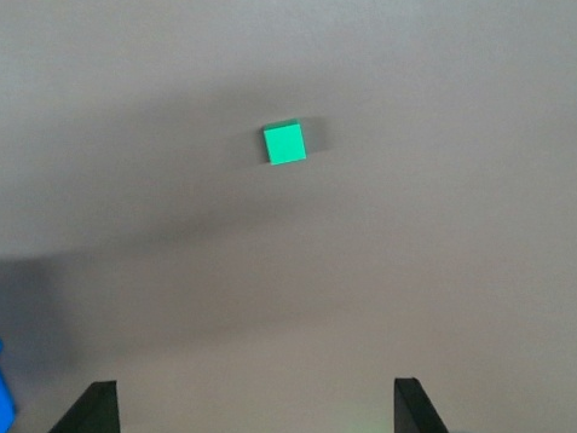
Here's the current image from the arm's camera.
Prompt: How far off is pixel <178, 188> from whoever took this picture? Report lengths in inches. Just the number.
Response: 20.0

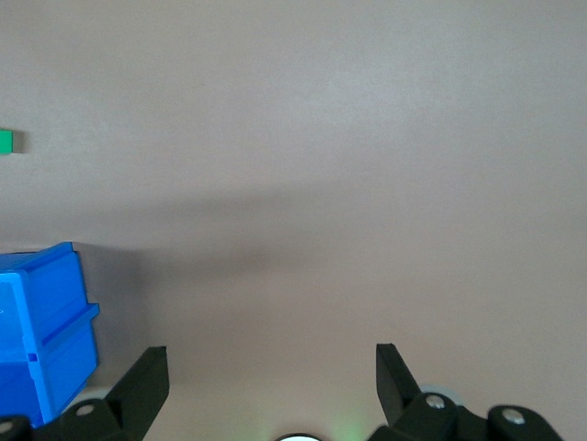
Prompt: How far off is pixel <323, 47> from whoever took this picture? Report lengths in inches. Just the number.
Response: 20.6

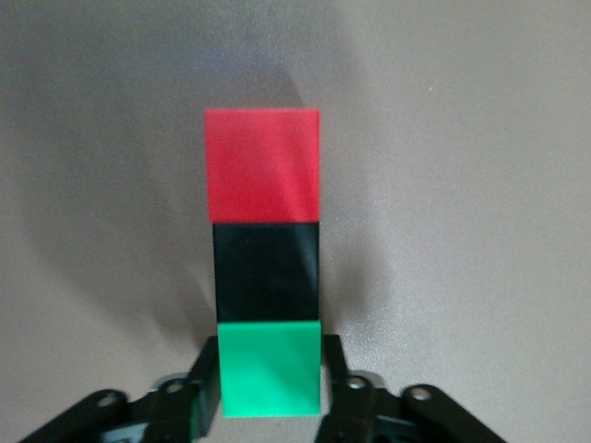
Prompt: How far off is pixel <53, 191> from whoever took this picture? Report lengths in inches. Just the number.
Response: 5.8

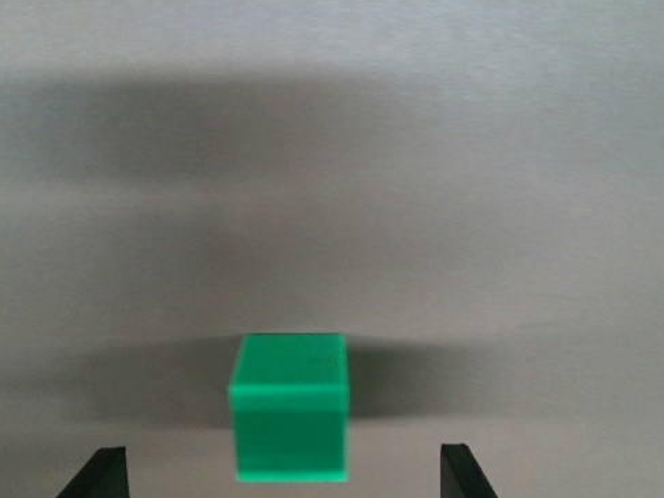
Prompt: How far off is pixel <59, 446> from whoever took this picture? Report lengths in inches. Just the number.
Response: 7.8

